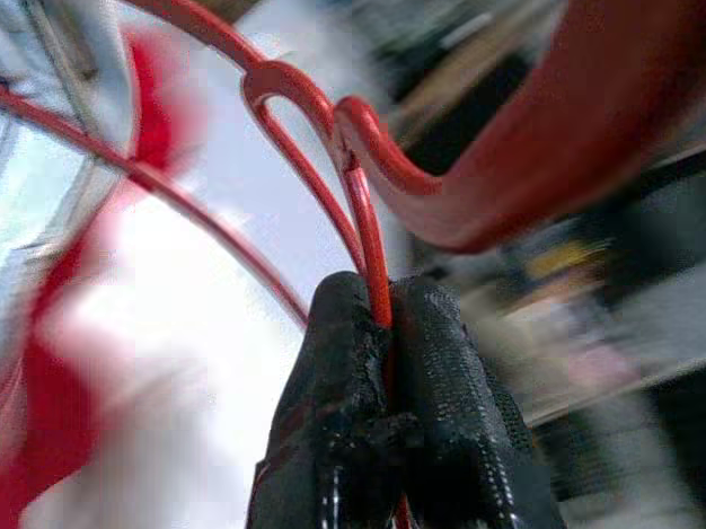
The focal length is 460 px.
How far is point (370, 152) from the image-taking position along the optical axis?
0.234 ft

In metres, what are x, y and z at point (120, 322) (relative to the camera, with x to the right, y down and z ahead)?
(-0.147, 0.036, 0.287)

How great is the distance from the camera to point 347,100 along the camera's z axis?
7.1 cm

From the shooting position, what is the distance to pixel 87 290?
0.884 ft

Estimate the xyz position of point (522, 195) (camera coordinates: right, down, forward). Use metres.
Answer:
(0.024, -0.010, 0.064)

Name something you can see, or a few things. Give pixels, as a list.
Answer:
- red hanger (363, 211)

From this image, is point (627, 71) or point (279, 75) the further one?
point (279, 75)

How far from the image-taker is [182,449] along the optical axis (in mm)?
263

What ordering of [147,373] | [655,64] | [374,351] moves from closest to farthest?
[655,64]
[374,351]
[147,373]

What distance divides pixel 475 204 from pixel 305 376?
36 millimetres

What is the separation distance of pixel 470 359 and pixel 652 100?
0.128ft

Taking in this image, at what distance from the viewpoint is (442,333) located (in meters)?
0.069

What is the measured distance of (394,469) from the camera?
5.7 cm

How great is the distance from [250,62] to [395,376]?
0.214ft

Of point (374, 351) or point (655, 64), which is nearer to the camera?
point (655, 64)

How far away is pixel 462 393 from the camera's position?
0.060m

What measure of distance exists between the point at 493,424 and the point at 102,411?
25.3 cm

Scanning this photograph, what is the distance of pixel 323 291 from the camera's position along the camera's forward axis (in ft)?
0.262
